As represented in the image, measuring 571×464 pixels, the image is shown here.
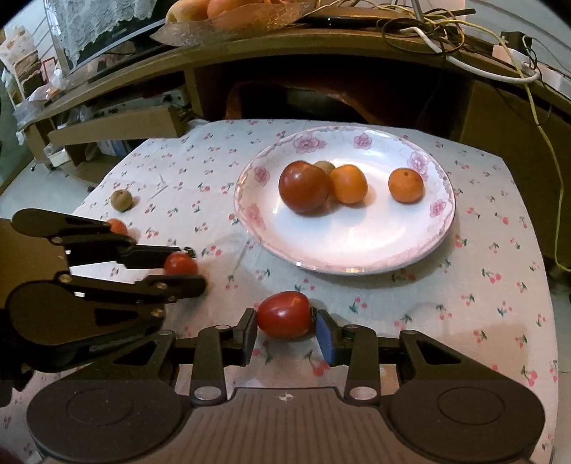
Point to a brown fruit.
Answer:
(324,166)

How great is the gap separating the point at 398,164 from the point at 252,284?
179 millimetres

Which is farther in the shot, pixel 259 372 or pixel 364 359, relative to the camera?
pixel 259 372

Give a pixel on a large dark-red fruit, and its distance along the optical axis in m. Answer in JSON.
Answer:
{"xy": [303, 192], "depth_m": 0.199}

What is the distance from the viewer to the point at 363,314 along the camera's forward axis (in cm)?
16.8

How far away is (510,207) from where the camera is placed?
0.202 m

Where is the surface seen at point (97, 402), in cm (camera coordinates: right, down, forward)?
(-4.4, 3.5, 4.2)

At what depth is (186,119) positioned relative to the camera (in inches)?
15.02

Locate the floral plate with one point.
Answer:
(357, 262)

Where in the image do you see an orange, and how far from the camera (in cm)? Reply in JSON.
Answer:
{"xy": [349, 184], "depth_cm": 20.5}

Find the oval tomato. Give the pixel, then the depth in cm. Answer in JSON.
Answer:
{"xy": [284, 314], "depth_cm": 13.2}

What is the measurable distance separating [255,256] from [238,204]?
4.4 cm

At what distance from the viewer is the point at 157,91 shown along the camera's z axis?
14.76 inches

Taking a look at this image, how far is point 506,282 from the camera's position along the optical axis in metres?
0.158

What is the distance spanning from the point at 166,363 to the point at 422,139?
1.114ft

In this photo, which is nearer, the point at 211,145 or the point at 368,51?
the point at 368,51

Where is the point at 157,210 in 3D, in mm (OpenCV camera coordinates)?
(-143, -45, 264)

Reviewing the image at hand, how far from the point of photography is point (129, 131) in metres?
0.398

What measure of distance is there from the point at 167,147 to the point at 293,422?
0.409 metres

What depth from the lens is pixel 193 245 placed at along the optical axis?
22.8cm

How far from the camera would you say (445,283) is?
0.559 ft

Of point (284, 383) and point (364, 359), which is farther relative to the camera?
point (284, 383)
